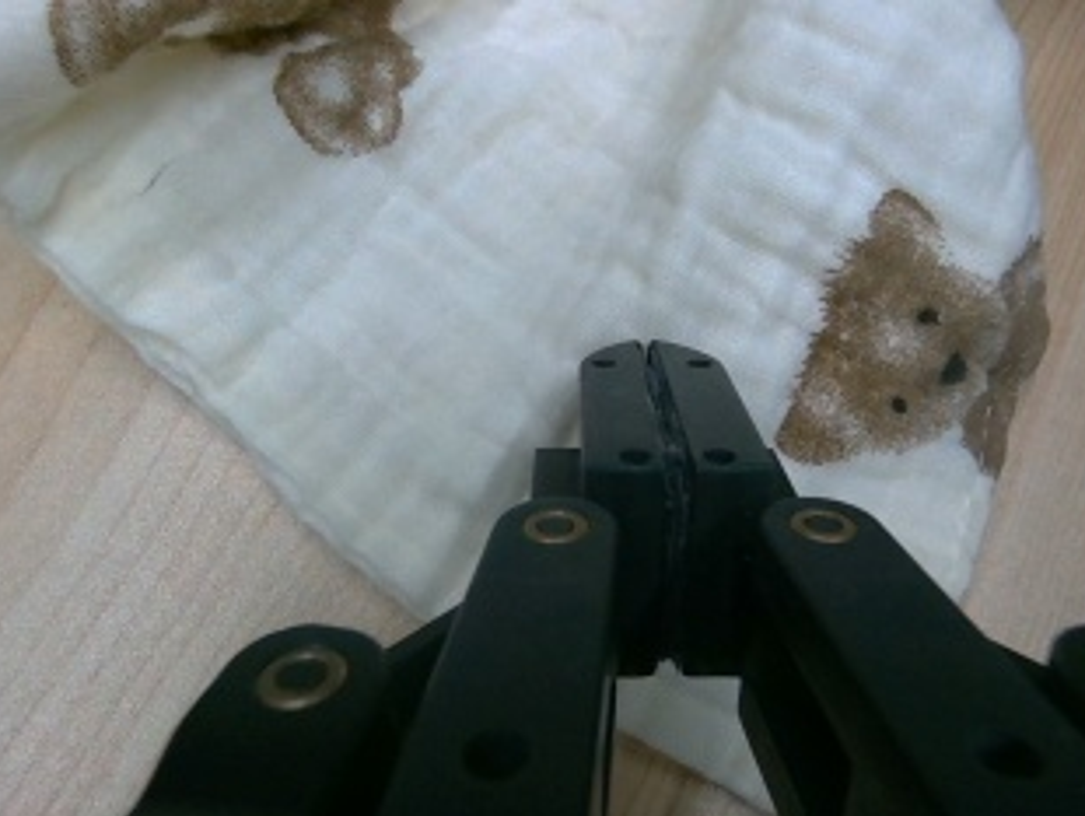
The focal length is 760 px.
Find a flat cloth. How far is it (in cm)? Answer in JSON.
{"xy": [516, 225], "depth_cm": 10.4}
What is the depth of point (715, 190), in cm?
10.5
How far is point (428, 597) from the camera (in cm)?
10.3
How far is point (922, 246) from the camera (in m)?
0.103
